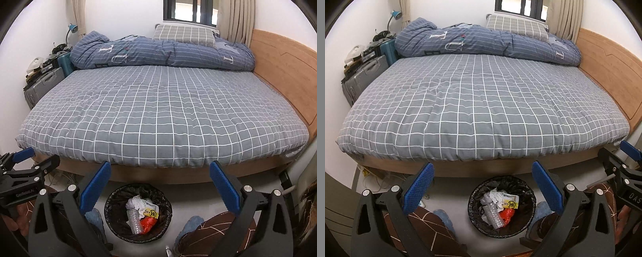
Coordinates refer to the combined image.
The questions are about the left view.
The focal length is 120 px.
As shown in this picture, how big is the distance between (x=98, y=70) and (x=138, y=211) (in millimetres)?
1115

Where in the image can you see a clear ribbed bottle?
(135, 221)

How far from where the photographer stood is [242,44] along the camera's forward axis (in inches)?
37.22

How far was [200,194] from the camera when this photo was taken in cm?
68.4

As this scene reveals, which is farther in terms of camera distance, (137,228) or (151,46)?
(151,46)

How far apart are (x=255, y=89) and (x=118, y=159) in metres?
0.991

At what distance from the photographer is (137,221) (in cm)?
45.9

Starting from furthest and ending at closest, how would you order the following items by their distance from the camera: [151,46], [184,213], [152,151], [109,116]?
[151,46], [184,213], [109,116], [152,151]

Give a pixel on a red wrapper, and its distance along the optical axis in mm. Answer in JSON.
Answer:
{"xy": [147, 224], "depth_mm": 453}

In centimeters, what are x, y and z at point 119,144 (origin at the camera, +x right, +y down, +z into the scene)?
(-12.4, 4.7, 33.8)

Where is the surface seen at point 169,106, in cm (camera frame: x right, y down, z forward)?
(3.1, -8.7, 46.6)

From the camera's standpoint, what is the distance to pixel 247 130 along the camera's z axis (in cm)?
36.8

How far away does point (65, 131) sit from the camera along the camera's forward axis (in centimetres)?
35.8

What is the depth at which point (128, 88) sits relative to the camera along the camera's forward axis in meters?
0.583

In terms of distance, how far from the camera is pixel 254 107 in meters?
0.488

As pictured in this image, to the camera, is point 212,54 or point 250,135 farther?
point 212,54

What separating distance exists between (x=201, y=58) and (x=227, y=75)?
0.271m

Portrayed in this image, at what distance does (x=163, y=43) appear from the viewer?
2.742 ft

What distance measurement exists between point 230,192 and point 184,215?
70.9 centimetres
